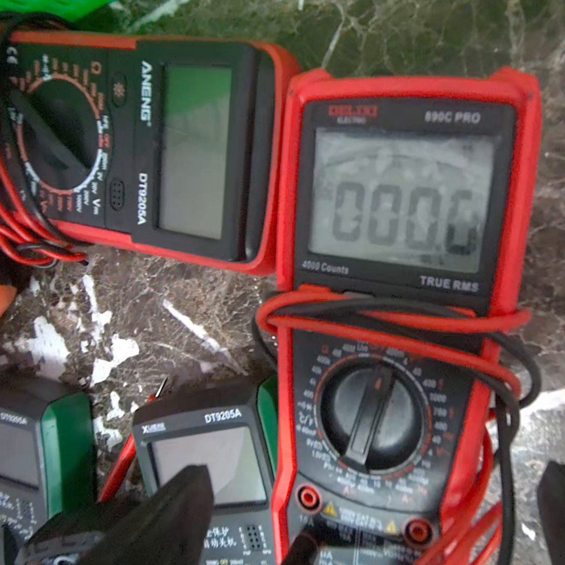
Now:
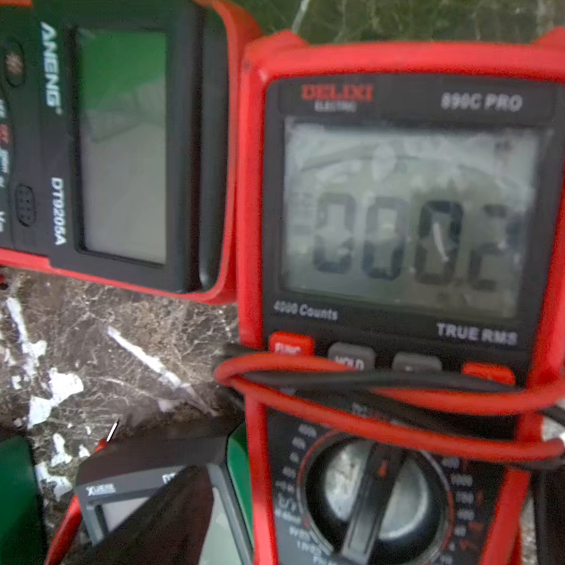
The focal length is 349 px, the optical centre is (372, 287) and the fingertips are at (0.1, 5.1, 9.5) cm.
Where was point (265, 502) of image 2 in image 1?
[288, 417]
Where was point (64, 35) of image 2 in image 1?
[158, 70]
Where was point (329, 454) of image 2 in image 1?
[338, 381]
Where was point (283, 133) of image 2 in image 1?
[314, 139]
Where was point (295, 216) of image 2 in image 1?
[320, 199]
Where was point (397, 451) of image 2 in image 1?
[389, 373]
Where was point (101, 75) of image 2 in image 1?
[182, 98]
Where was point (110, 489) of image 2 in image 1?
[161, 428]
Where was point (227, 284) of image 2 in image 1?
[267, 253]
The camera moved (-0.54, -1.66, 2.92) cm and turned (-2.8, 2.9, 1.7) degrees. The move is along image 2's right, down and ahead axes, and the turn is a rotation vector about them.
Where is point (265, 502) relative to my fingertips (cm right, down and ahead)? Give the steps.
In image 1: (288, 417)
Lens distortion: small
Without the rotation = (288, 417) rotated by (2.8, -2.9, -1.7) degrees = (274, 402)
Parallax in y = 402 − 502 = -100 px
Pixels from centre = 402 − 287 = 115 px
Depth = (focal length × move down − pixels from centre × move ahead) ÷ parallax = (349 × (-1.66) − 115 × 2.92) ÷ (-100) = (-579.34 − 335.8) ÷ (-100) = -915.14 ÷ (-100) = 9.2 cm
Right of the camera ≈ -2.8 cm
Down from the camera ≈ 5.3 cm
Offset = (right, down, depth) − fingertips = (-2.8, 5.3, 9.2) − (0.1, 5.1, 9.5) = (-2.9, 0.2, -0.3) cm
Between the fingers? maybe
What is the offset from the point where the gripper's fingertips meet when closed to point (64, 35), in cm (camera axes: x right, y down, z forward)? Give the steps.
In image 1: (158, 70)
Lens distortion: small
Without the rotation = (158, 70) rotated by (2.8, -2.9, -1.7) degrees = (118, 45)
Parallax in x = 118 − 64 = 54 px
Pixels from centre = 118 − 372 = -254 px
Depth = (focal length × move right − pixels from centre × move ahead) ÷ parallax = (349 × (-0.54) − (-254) × 2.92) ÷ 54 = (-188.46 − (-741.68)) ÷ 54 = 553.22 ÷ 54 = 10.2 cm
Right of the camera ≈ -9.0 cm
Down from the camera ≈ -6.9 cm
Offset = (right, down, depth) − fingertips = (-9.0, -6.9, 10.2) − (0.1, 5.1, 9.5) = (-9.1, -12.0, 0.7) cm
Between the fingers? no
